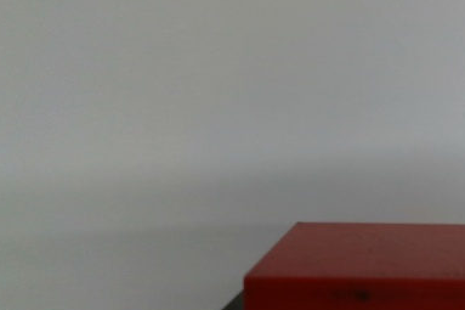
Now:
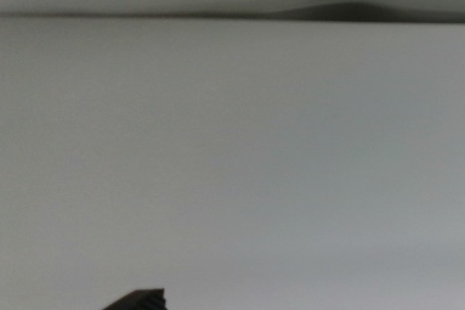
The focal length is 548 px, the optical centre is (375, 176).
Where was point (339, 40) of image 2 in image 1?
out of view
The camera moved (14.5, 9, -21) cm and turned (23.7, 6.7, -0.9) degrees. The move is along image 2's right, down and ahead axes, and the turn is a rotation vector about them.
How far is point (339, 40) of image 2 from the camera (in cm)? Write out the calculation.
In image 1: out of view, so can't triangulate
Depth ≈ 44.1 cm
